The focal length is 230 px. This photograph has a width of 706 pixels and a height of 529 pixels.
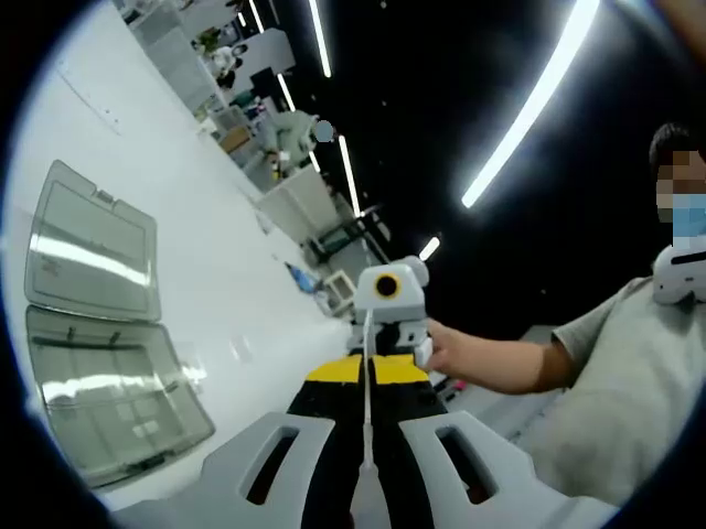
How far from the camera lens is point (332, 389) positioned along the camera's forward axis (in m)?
0.076

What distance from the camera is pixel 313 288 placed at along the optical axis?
1.168m

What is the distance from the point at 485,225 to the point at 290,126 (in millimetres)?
2712

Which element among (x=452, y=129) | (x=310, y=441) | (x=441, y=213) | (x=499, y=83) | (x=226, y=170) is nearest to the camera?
(x=310, y=441)

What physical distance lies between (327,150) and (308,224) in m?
3.779

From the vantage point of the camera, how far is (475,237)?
10.541 ft

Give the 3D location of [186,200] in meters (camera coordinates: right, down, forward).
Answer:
(-0.406, -0.130, 0.419)

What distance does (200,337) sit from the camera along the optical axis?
0.259m

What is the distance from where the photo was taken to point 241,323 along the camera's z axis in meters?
0.393

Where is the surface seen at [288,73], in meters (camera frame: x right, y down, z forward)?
(-1.532, -3.780, 3.567)

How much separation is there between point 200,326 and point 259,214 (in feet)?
2.897

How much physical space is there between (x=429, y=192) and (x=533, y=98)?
2.556 metres

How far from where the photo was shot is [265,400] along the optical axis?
0.301 m

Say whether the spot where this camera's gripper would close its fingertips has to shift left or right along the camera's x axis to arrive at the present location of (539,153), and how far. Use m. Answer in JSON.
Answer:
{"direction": "right", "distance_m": 1.757}

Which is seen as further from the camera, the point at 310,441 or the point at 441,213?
the point at 441,213

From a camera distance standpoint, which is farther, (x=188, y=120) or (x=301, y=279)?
(x=301, y=279)

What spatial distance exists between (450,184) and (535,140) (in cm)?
155.5

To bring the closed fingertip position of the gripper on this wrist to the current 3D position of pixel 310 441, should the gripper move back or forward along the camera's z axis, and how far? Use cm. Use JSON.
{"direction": "back", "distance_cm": 7.7}

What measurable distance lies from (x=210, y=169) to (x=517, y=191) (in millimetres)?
2789

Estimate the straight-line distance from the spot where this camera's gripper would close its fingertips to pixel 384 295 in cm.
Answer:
12.7

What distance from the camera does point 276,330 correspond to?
52.5 cm

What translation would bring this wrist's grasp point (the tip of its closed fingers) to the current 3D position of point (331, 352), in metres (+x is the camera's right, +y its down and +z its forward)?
(-0.115, 0.311, 0.706)

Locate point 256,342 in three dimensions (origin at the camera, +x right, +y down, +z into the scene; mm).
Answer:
(-209, 169, 406)

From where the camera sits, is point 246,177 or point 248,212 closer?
point 248,212

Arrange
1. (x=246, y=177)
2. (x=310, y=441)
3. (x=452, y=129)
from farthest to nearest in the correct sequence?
(x=452, y=129) → (x=246, y=177) → (x=310, y=441)

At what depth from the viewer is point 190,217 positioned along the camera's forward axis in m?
0.404

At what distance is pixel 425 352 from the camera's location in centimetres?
18.8
